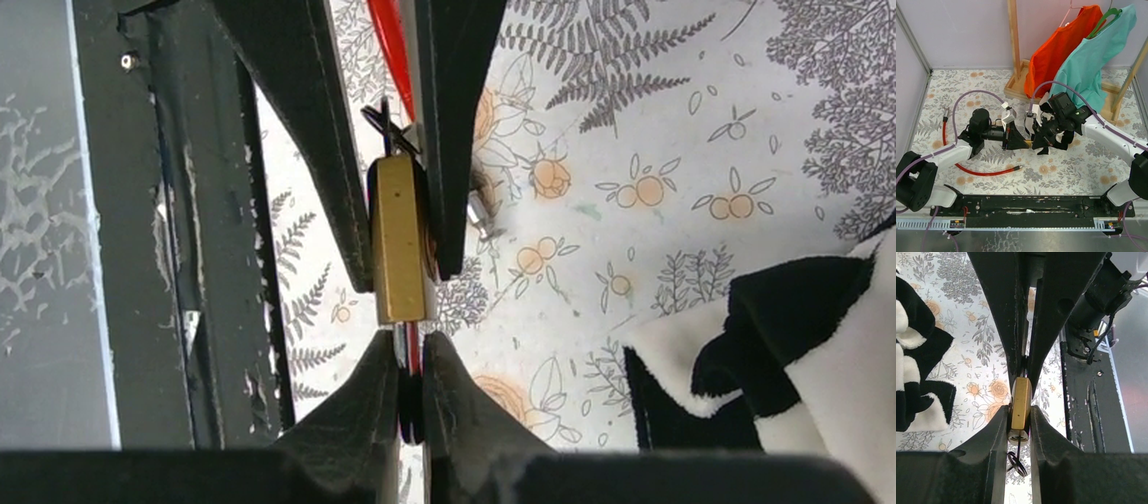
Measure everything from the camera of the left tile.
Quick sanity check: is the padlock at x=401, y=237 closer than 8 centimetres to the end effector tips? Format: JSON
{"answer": true}
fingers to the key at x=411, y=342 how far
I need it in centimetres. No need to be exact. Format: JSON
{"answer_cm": 3}
